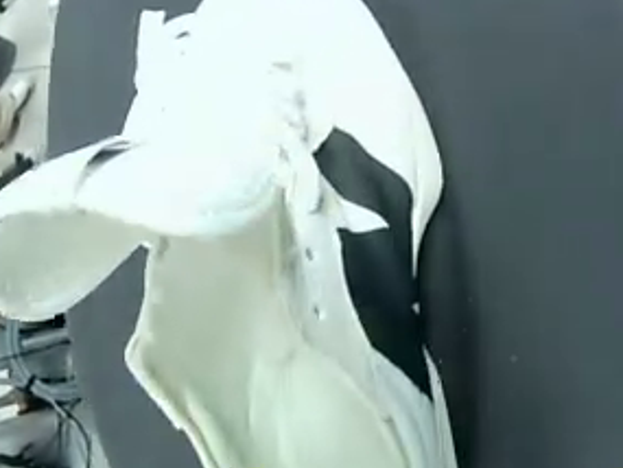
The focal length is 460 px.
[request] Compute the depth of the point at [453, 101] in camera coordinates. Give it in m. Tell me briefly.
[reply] The range from the camera to the point at [453, 101] is 0.213 m.
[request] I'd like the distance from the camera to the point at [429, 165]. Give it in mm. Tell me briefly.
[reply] In this image, the depth of the point at [429, 165] is roughly 205 mm.
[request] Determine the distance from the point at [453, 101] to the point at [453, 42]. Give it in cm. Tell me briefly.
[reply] Measured point to point, the point at [453, 101] and the point at [453, 42] are 3.4 cm apart.
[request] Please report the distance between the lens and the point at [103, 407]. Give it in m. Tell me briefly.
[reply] Measured from the camera, the point at [103, 407] is 0.267 m away.
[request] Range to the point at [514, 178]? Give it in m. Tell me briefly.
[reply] From the lens, the point at [514, 178] is about 0.201 m away.
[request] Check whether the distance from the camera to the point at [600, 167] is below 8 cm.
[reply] no
